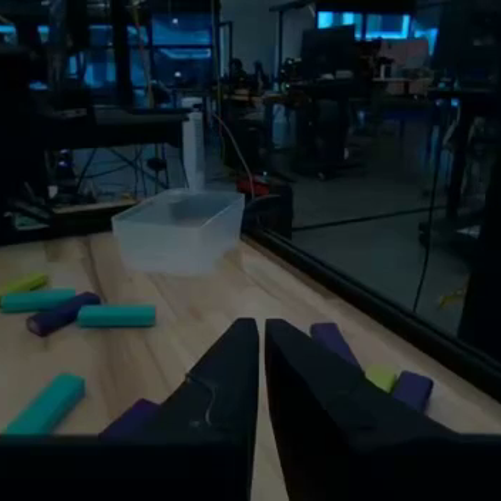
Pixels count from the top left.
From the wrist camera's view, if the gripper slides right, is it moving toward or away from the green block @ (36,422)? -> away from
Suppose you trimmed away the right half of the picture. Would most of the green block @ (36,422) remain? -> yes
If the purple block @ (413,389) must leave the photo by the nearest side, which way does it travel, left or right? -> right
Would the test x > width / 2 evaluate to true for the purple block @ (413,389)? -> yes
